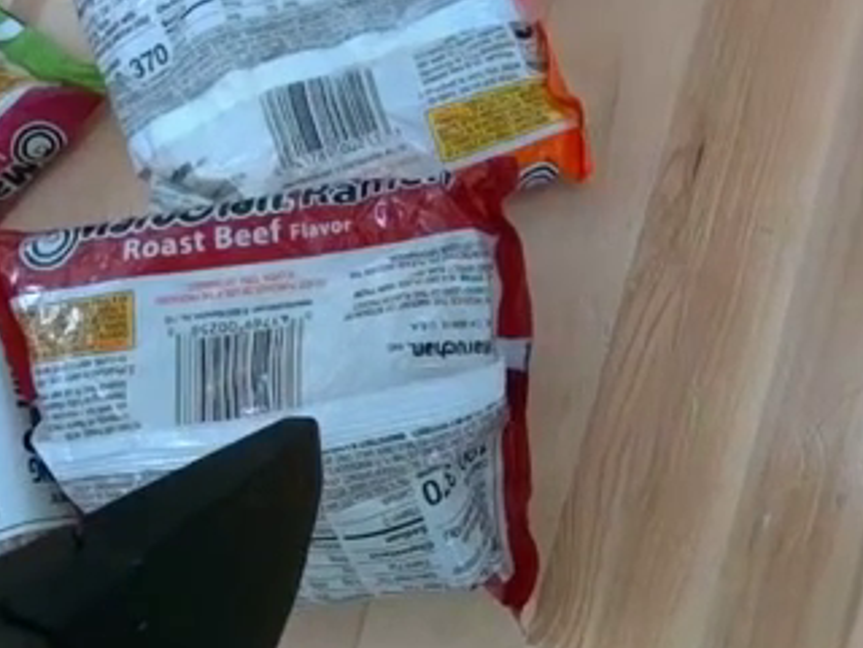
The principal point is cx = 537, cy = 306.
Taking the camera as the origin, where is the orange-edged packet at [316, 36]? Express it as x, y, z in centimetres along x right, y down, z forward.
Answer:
[-5.8, -7.1, 23.1]
